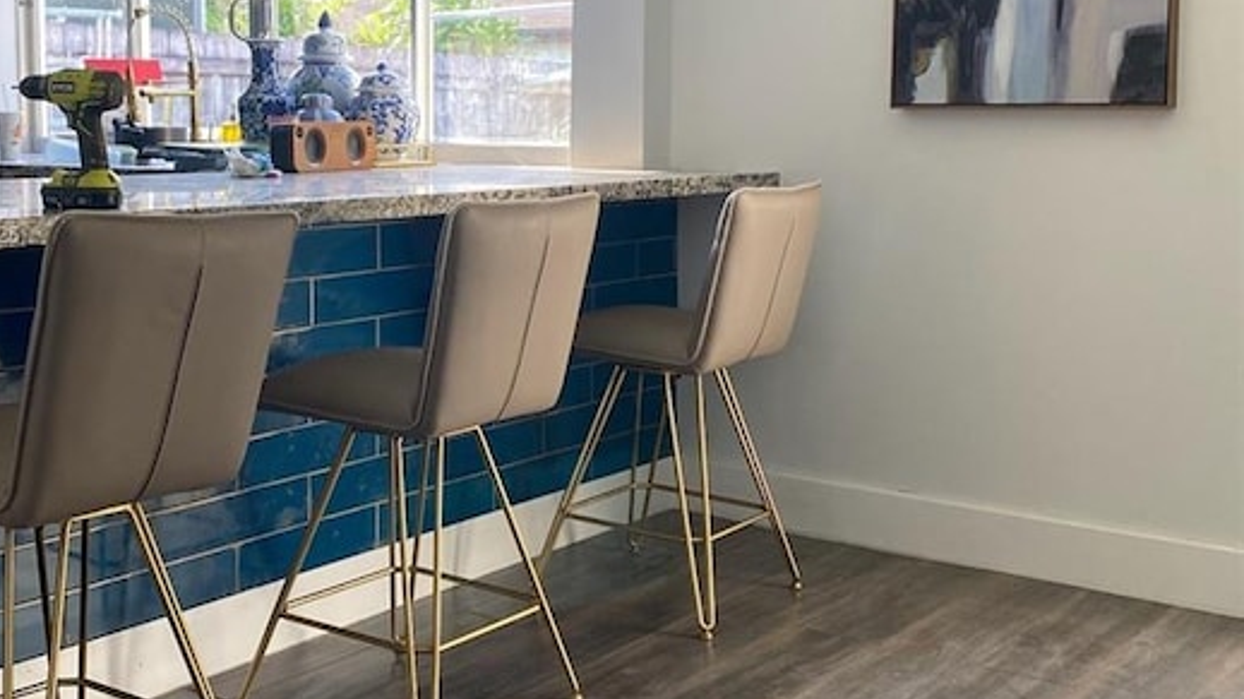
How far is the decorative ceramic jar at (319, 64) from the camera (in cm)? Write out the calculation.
Edge pixels: (328, 13), (298, 109)
True size: about 24.8 cm
Apparent size = sqrt((328 - 298)^2 + (109 - 13)^2) = 101 px
Focal length: about 1530 px
Distance = focal length * true size / apparent size = 1530 * 24.8 / 101 = 375.7 cm
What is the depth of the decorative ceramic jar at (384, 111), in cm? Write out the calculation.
Edge pixels: (360, 78), (417, 141)
True size: about 21.3 cm
Apparent size = sqrt((417 - 360)^2 + (141 - 78)^2) = 85 px
Distance = focal length * true size / apparent size = 1530 * 21.3 / 85 = 383.4 cm
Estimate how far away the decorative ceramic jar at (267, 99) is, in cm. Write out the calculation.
Edge pixels: (264, 38), (263, 146)
True size: about 26.5 cm
Apparent size = sqrt((264 - 263)^2 + (146 - 38)^2) = 108 px
Distance = focal length * true size / apparent size = 1530 * 26.5 / 108 = 375.4 cm
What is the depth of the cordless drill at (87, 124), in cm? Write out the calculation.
Edge pixels: (72, 69), (72, 211)
True size: about 22.6 cm
Apparent size = 211 - 69 = 142 px
Distance = focal length * true size / apparent size = 1530 * 22.6 / 142 = 243.5 cm
